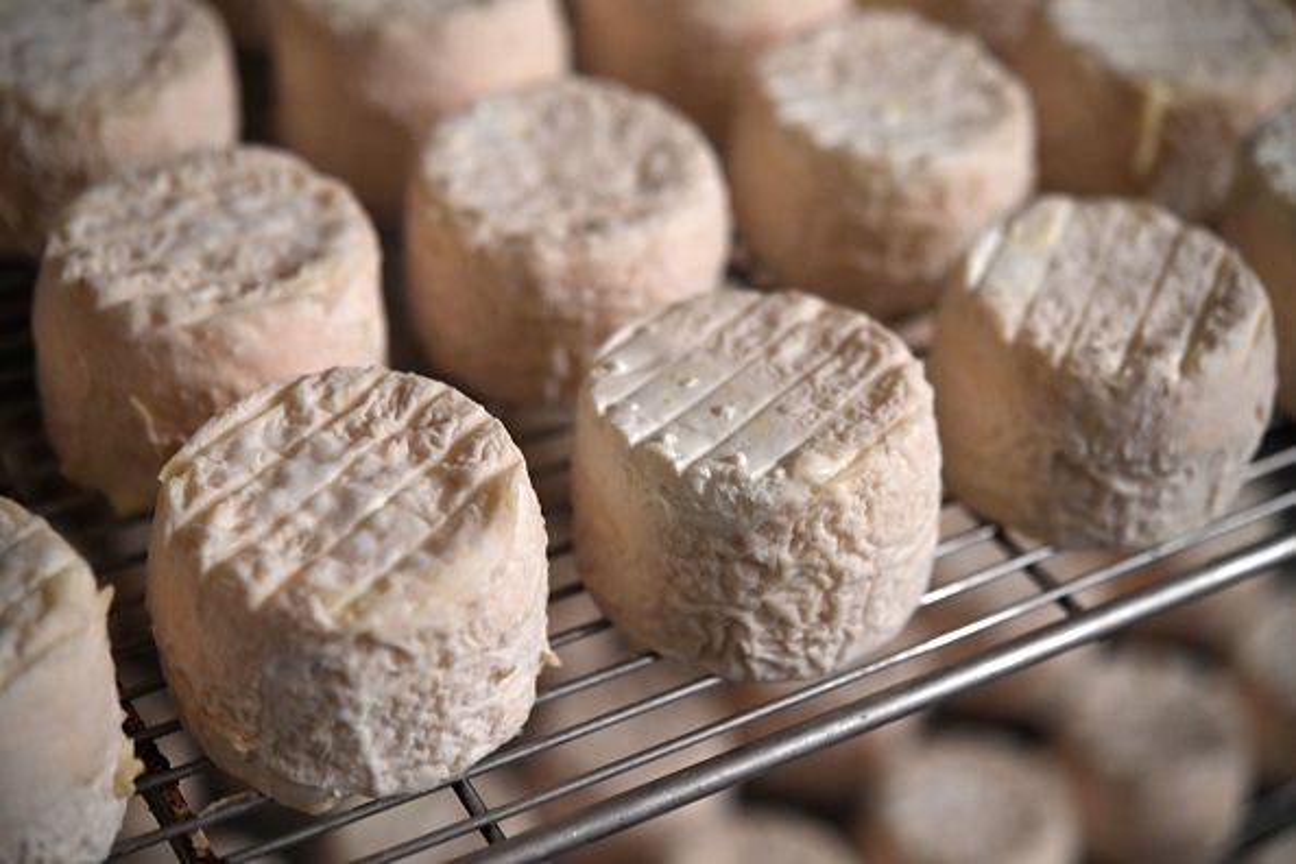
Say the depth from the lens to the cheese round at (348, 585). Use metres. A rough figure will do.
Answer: ~0.36 metres
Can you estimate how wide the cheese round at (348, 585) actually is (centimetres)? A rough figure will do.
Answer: ~6 centimetres
